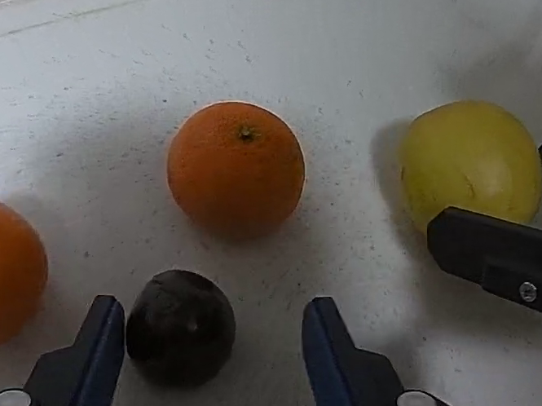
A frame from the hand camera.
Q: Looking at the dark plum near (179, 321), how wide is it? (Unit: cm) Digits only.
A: 2.6
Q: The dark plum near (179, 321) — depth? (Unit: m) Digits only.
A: 0.114
